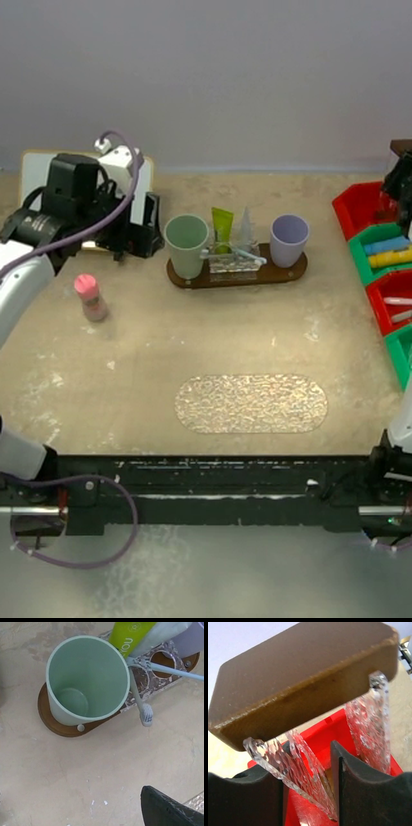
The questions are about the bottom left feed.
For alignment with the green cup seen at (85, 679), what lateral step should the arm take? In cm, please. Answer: right by 1.3
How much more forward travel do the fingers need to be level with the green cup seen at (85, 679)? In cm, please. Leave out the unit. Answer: 21.2
